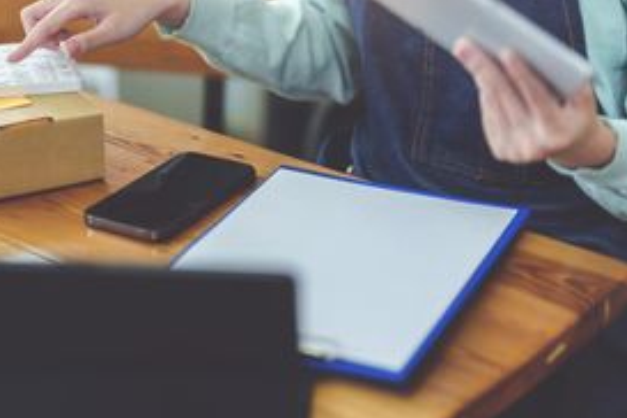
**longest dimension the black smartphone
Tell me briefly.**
About 14 centimeters, I think.

